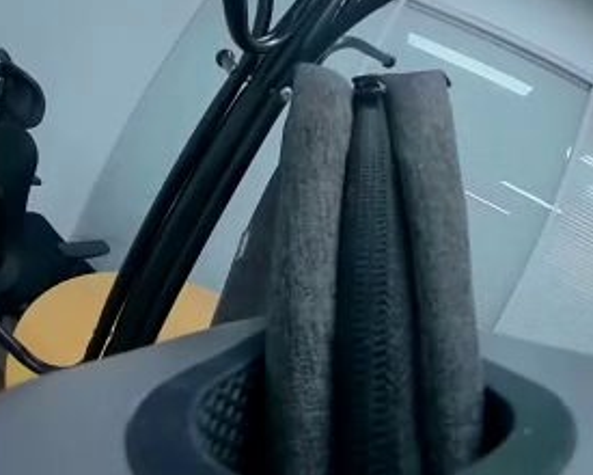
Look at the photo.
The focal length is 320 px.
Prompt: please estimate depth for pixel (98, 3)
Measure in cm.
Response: about 120.7 cm

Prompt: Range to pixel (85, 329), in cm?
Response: about 69.5 cm

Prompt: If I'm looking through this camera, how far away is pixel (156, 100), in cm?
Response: about 160.4 cm

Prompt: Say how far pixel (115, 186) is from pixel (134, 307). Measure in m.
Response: about 1.706 m

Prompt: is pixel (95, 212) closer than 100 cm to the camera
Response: no

